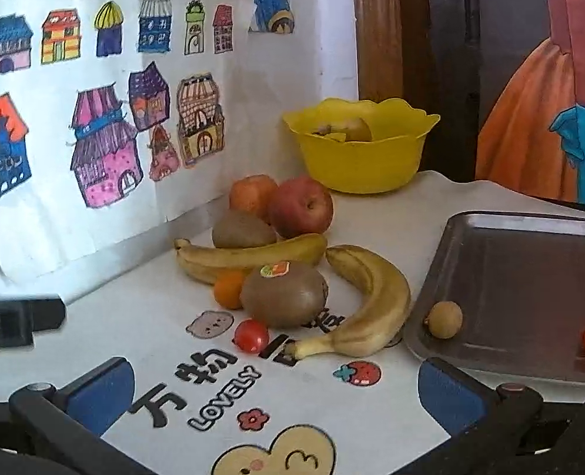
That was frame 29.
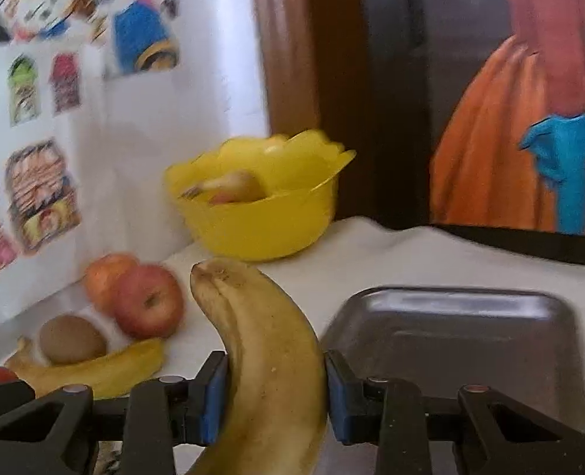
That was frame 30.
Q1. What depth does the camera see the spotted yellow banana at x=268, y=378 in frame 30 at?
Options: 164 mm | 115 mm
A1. 115 mm

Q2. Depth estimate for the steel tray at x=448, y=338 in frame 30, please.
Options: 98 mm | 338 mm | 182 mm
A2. 338 mm

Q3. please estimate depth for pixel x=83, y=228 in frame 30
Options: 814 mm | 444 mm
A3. 444 mm

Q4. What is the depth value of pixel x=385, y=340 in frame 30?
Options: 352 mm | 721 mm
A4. 352 mm

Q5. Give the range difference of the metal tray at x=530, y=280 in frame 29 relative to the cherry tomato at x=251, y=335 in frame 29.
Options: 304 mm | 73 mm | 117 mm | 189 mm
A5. 73 mm

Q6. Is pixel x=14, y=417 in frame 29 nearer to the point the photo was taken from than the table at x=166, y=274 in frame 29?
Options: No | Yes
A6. Yes

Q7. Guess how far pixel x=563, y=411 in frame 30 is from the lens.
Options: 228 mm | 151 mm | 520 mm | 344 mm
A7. 228 mm

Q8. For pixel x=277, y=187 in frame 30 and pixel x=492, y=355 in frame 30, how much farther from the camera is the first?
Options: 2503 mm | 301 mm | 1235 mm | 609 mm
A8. 301 mm

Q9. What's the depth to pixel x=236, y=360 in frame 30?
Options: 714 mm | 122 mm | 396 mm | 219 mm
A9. 122 mm

